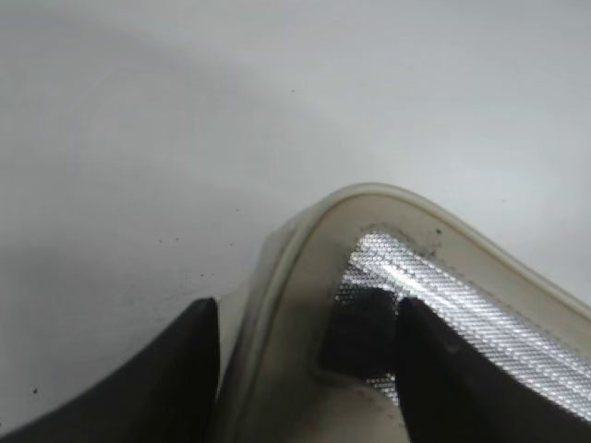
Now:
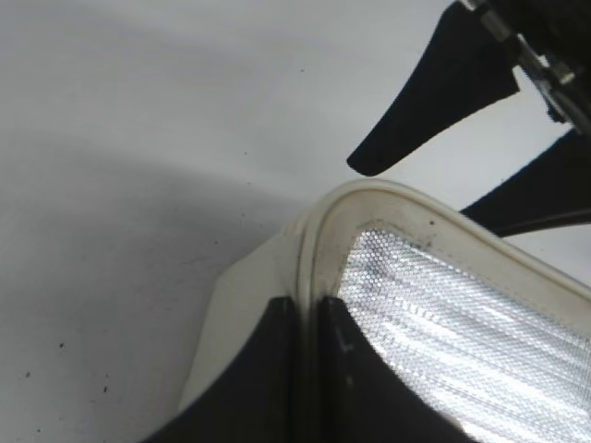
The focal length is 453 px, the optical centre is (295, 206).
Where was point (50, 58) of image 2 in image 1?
[27, 61]
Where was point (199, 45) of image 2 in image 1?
[186, 46]
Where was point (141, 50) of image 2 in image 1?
[125, 52]
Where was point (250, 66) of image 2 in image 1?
[241, 68]
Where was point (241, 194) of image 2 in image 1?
[232, 203]
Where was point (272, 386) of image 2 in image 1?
on the gripper
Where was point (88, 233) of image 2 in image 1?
[66, 248]
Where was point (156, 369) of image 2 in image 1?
hidden
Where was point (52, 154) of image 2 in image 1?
[28, 163]
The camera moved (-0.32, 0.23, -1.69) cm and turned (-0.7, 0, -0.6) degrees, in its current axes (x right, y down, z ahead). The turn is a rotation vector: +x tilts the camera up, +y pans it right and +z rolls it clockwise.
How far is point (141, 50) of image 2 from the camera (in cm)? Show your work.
Match in image 1: (125, 52)
Lens distortion: small
With the camera's turn undone = (125, 52) rotated by (0.7, 0, 0.6) degrees = (126, 44)
Shift in x = 126 − 141 = -15 px
Pixels from centre = 126 − 295 = -169 px
Depth = (focal length × move right − pixels from centre × move ahead) ÷ shift = (453 × (-0.32) − (-169) × (-1.69)) ÷ (-15) = (-144.96 − 285.61) ÷ (-15) = -430.57 ÷ (-15) = 28.7 cm
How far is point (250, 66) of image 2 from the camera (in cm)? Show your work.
Match in image 1: (241, 68)
Lens distortion: small
With the camera's turn undone = (241, 68) rotated by (0.7, 0, 0.6) degrees = (242, 61)
Shift in x = 242 − 250 = -8 px, too small to triangulate
Depth ≈ 31.0 cm
